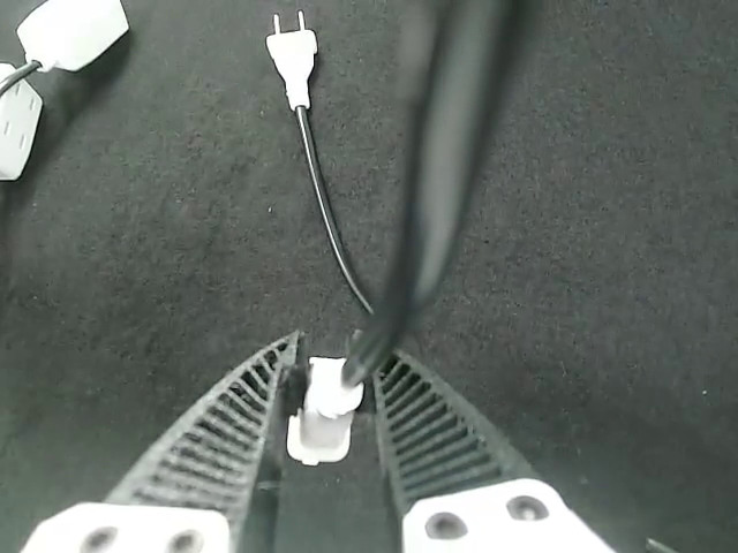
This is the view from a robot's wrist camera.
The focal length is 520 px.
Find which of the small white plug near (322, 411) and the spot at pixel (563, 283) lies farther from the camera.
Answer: the spot at pixel (563, 283)
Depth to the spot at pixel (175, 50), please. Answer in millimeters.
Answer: 270 mm
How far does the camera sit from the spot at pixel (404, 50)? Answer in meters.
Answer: 0.259 m
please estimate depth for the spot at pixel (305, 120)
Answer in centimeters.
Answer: 24.6 cm
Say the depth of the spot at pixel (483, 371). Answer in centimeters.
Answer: 20.2 cm
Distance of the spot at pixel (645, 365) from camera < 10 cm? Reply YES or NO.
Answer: NO
